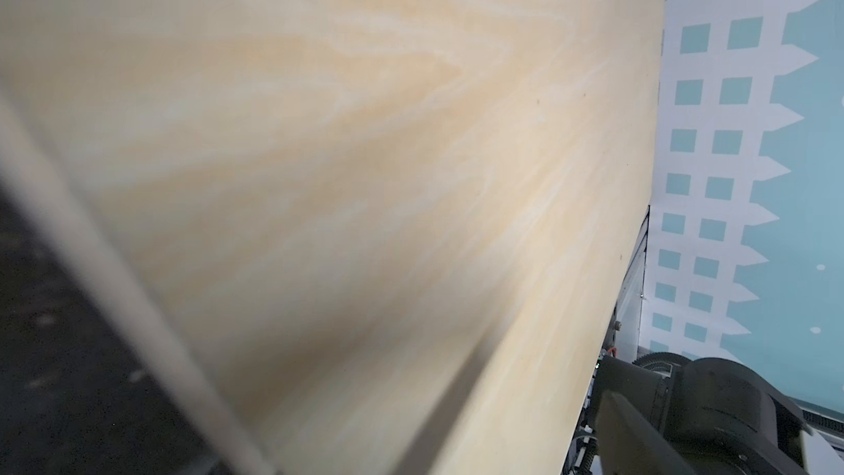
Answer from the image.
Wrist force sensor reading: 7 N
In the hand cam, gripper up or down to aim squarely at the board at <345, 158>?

To be aimed dead at the board at <345, 158>, I should move in my camera view up.

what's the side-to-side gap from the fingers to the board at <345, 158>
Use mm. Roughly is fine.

The side offset from the fingertips to the board at <345, 158> works out to 21 mm left.

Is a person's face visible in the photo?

No, no person's face is visible in the photo.

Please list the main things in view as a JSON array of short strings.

["pale wooden board", "light blue wall with a white fence design", "black equipment", "dark surface"]

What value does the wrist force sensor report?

7 N

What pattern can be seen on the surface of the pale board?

Wood grain

